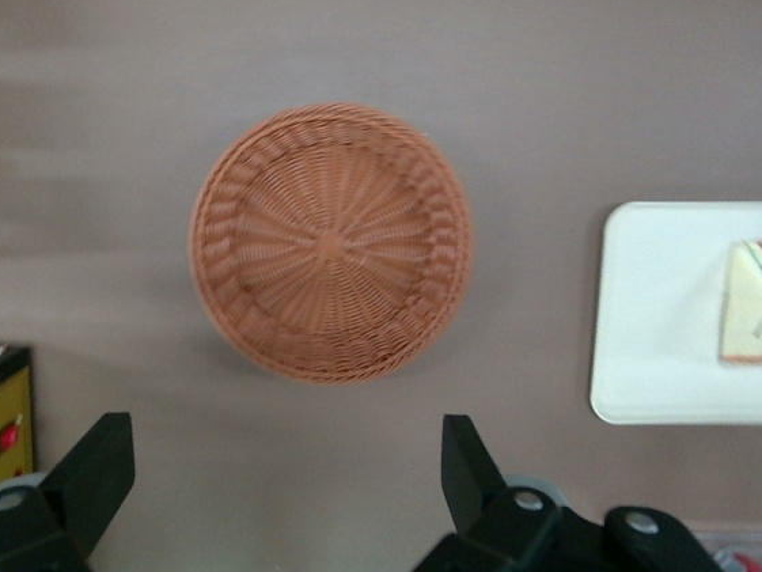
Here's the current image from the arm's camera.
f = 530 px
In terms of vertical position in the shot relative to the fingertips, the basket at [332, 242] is further up.
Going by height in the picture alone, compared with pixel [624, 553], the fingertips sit higher.
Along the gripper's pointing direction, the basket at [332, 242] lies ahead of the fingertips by 43.0 cm.
